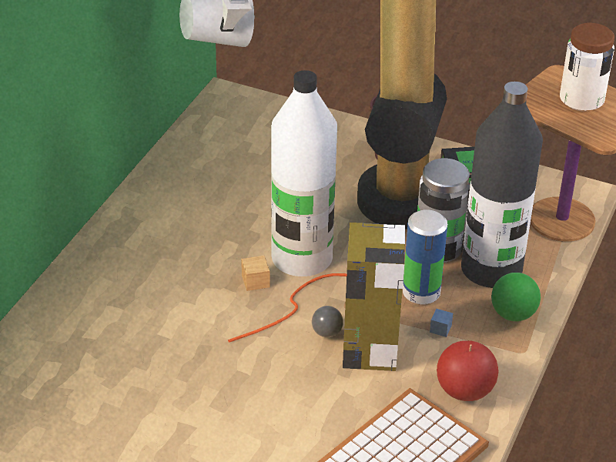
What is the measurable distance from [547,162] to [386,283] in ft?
5.346

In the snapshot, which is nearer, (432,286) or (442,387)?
(442,387)

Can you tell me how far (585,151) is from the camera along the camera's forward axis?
132.09 inches

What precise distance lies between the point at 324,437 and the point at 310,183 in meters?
0.345

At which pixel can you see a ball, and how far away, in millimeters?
(516, 296), 1904 millimeters

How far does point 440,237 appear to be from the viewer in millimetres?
1893

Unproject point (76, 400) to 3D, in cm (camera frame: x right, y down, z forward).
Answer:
(-29.8, 21.8, 182.5)

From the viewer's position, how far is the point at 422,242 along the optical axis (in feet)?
6.207

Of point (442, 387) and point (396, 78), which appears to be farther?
point (396, 78)

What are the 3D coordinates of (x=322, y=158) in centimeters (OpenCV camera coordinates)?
(1.9, -9.7, 188.3)

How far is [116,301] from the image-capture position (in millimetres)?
1966

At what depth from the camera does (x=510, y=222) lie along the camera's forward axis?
6.301 feet

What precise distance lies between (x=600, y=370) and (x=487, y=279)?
906 mm

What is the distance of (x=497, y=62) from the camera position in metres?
3.634

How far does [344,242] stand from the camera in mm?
2068

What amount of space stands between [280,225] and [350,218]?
0.177 meters

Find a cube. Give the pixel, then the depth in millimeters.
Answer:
[441,323], 1910 millimeters

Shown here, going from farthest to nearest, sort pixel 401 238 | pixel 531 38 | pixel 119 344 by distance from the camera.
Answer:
pixel 531 38 → pixel 119 344 → pixel 401 238

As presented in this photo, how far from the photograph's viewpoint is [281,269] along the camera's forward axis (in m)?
2.018
